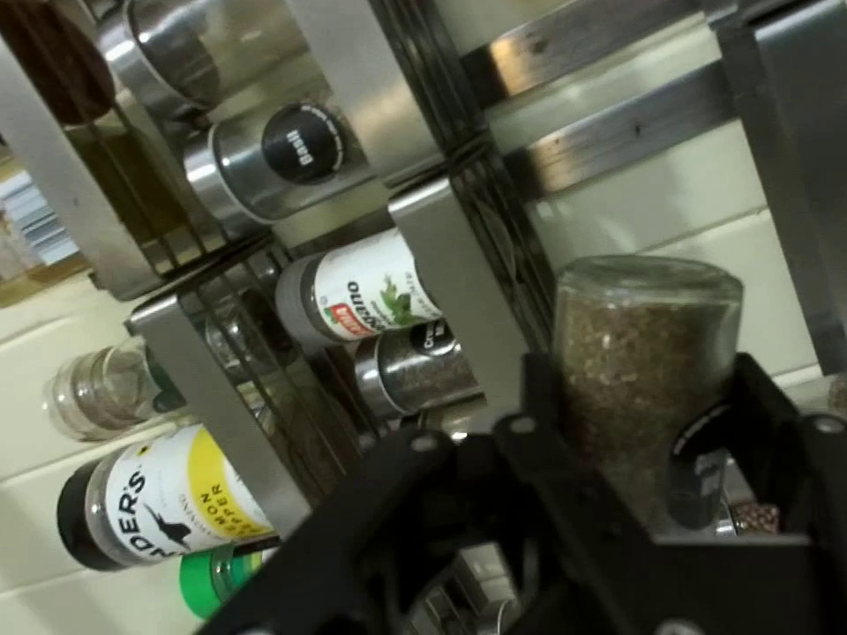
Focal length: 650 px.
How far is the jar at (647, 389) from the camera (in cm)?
14.1
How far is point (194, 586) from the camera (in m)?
0.355
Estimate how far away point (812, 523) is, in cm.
9.7
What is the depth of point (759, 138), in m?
0.265
